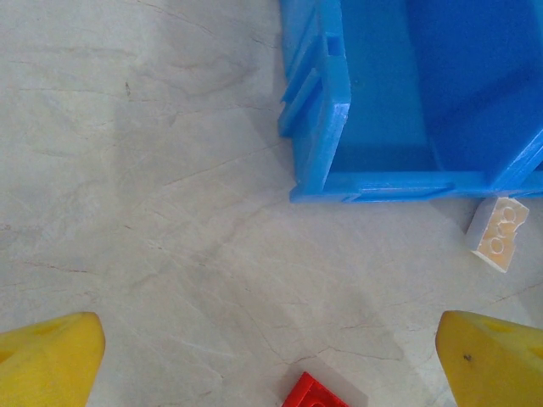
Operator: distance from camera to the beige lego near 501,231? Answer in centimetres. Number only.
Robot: 27.7
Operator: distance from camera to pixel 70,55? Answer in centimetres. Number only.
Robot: 25.3
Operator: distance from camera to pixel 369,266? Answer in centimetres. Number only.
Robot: 27.1
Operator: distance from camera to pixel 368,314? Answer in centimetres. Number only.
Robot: 26.3
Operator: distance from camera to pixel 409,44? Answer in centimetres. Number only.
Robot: 31.7
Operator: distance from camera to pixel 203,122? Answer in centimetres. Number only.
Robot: 26.5
